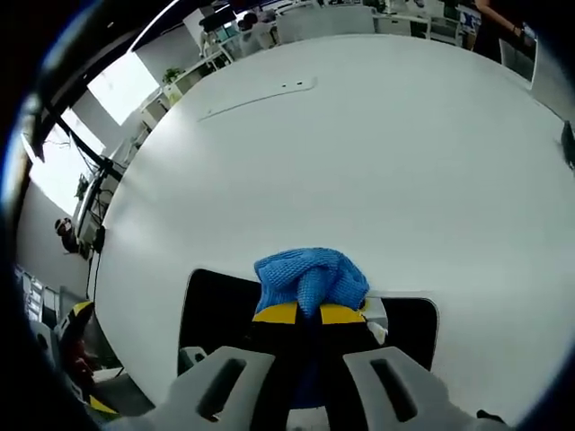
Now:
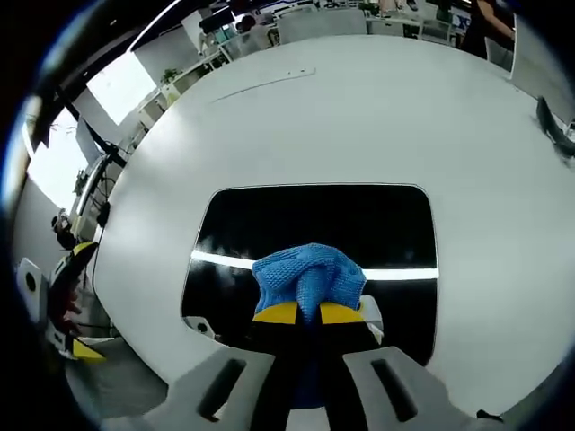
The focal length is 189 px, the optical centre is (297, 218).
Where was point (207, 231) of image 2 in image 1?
[194, 313]
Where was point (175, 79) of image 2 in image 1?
[177, 78]
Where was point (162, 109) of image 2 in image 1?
[165, 109]
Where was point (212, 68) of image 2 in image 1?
[215, 68]
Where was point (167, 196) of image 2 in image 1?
[153, 248]
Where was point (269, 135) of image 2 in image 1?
[256, 189]
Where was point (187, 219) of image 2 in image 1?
[173, 288]
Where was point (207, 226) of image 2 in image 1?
[193, 307]
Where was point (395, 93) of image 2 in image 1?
[419, 125]
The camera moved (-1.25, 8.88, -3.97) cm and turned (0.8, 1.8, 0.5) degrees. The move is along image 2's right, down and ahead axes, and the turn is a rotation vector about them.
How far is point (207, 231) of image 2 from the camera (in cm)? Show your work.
In image 1: (194, 313)
Lens distortion: too large to triangulate
Depth by eye ≈ 19.3 cm
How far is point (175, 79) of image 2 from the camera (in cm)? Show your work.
In image 1: (177, 78)
Lens distortion: too large to triangulate
Depth by eye ≈ 231.5 cm
